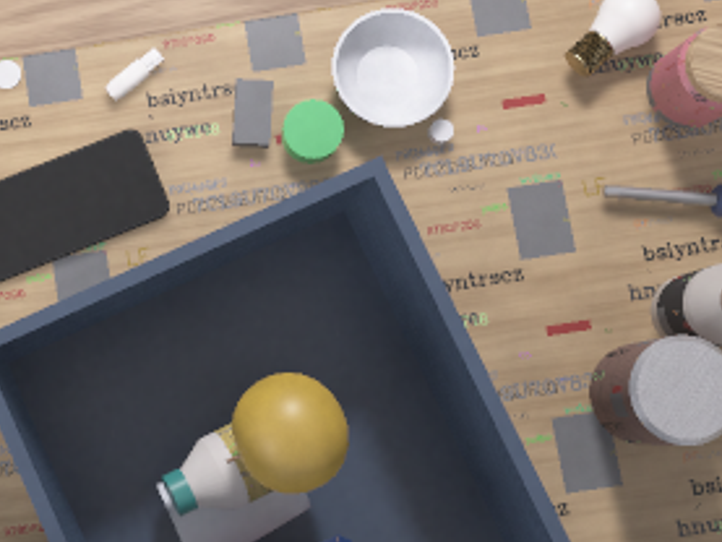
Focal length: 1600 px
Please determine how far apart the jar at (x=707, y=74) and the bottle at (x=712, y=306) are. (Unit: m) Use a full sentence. Measured in 3D, the distance from the jar at (x=707, y=74) to the bottle at (x=712, y=306) is 0.16 m.
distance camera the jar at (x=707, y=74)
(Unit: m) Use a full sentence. The jar at (x=707, y=74) sits 1.17 m from the camera.
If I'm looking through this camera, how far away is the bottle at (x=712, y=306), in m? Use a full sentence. The bottle at (x=712, y=306) has a depth from the camera of 1.15 m.
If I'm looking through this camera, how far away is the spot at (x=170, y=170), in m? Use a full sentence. In this image, the depth of the spot at (x=170, y=170) is roughly 1.21 m.
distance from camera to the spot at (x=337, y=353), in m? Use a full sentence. The estimated depth of the spot at (x=337, y=353) from the camera is 1.21 m.
